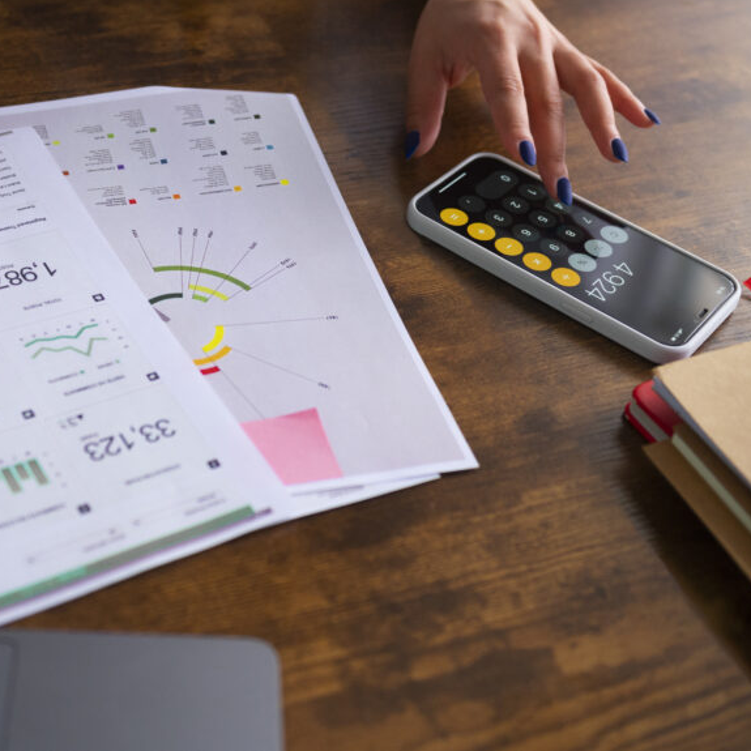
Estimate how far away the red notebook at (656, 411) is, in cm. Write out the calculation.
Opposite edges: (632, 389), (669, 439)
Actual size across the view ≈ 3.2 cm
Size in the image = √((669 - 632)² + (439 - 389)²) = 62 px
Focal length ≈ 970 px
Distance = focal length · actual size / size in the image = 970 · 3.2 / 62 = 50.1 cm
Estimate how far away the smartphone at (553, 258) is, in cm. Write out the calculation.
Opposite edges: (433, 182), (714, 334)
Actual size across the view ≈ 19.4 cm
Size in the image = √((714 - 433)² + (334 - 182)²) = 319 px
Distance = focal length · actual size / size in the image = 970 · 19.4 / 319 = 59.0 cm
